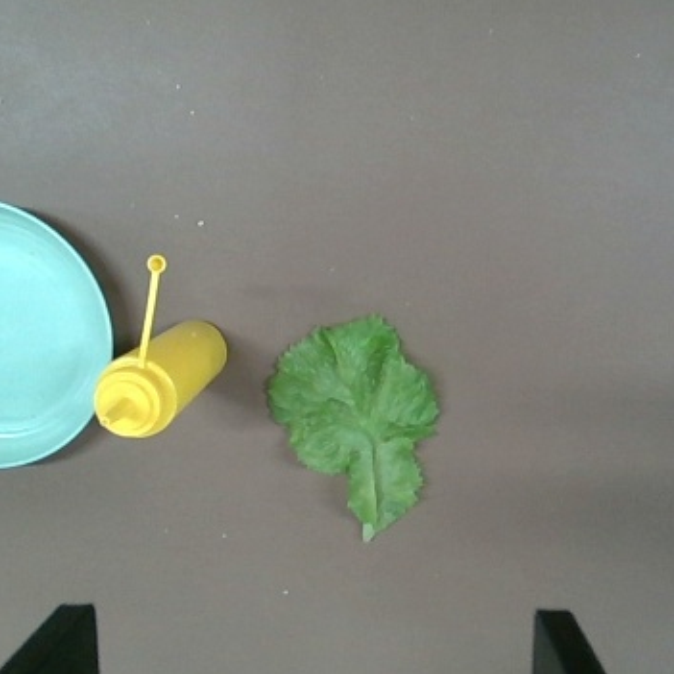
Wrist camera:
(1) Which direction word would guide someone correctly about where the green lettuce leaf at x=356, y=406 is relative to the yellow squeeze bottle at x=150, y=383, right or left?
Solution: right
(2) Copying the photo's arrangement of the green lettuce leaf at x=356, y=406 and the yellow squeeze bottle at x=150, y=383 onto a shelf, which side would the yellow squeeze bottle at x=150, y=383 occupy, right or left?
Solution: left
